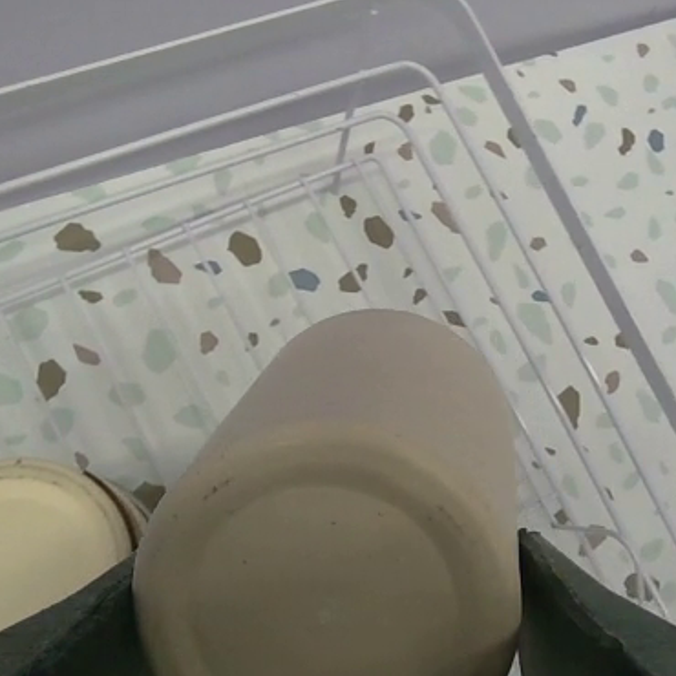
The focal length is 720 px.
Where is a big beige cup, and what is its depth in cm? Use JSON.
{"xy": [329, 607], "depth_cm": 11.0}
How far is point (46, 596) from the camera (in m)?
0.20
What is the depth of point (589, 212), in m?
0.41
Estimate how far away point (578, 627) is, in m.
0.10
